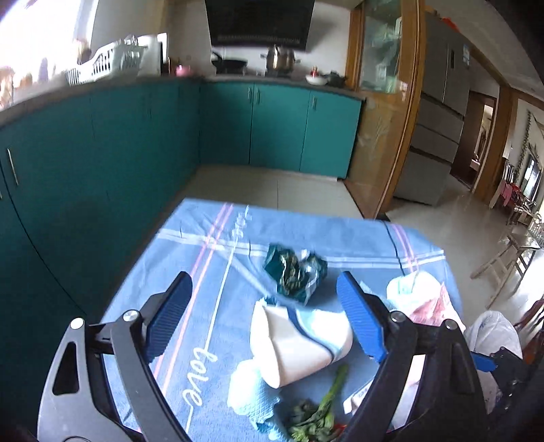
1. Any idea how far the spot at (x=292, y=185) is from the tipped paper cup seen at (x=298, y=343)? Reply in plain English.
The real-world distance between the spot at (x=292, y=185) and the tipped paper cup seen at (x=298, y=343) is approximately 1.53 m.
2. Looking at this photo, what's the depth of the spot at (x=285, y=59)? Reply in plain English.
In this image, the depth of the spot at (x=285, y=59) is roughly 1.35 m.
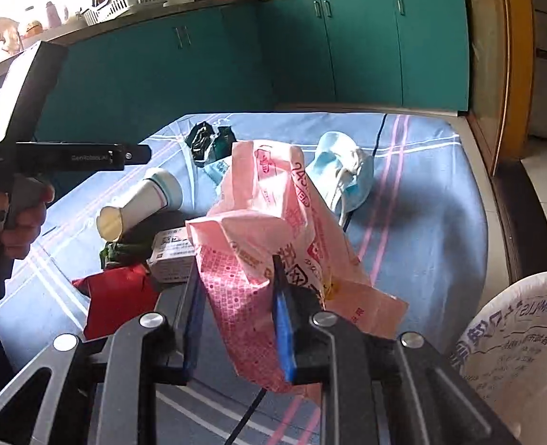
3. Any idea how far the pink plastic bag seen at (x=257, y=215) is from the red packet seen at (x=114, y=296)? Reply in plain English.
The real-world distance between the pink plastic bag seen at (x=257, y=215) and the red packet seen at (x=114, y=296) is approximately 0.14 m.
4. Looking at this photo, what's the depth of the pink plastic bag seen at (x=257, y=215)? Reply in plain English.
In this image, the depth of the pink plastic bag seen at (x=257, y=215) is roughly 0.12 m.
